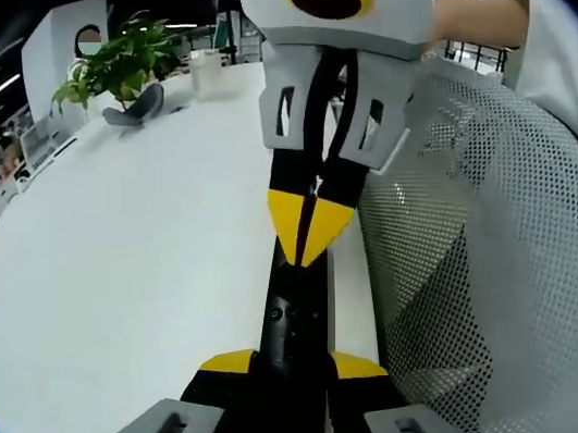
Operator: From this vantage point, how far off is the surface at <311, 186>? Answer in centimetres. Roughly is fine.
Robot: 13
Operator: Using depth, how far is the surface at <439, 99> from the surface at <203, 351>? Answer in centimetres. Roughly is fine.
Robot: 28
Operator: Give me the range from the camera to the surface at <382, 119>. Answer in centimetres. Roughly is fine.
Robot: 10
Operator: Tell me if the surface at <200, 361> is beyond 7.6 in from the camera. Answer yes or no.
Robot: No.
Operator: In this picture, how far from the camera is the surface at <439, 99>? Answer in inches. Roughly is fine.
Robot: 6
